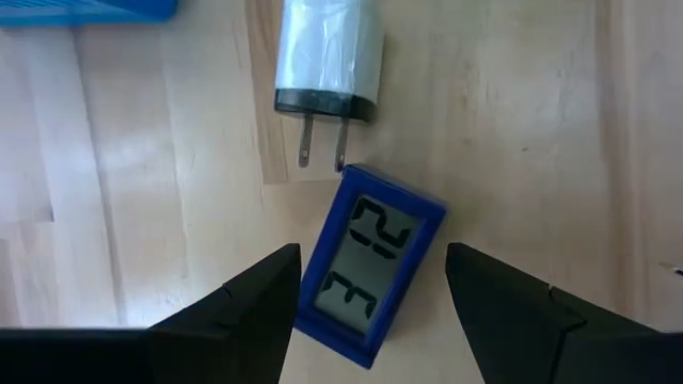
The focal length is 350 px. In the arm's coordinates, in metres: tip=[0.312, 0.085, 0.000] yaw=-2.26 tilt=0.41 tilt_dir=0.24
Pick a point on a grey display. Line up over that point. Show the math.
Grey display: at (382, 228)
Going straight down, the gripper lands at: (376, 255)
Error right in the image: about 0.003 m
Error up in the image: about 0.009 m
Image right, in the arm's axes = (cos(yaw), sin(yaw)) = (cos(-2.26), sin(-2.26)) = (-0.636, -0.772)
Image up, in the arm's axes = (-sin(yaw), cos(yaw)) = (0.772, -0.636)
Move = error right * image right + error up * image up = 0.003 * (-0.636, -0.772) + 0.009 * (0.772, -0.636) = (0.005, -0.008) m
New position = tip + move = (0.312, 0.085) + (0.005, -0.008) = (0.317, 0.077) m
Distance to move = sqrt(0.005^2 + (-0.008)^2) = 0.009 m
Lined up before the move (within 0.02 m)? 0.009 < 0.02, so yes
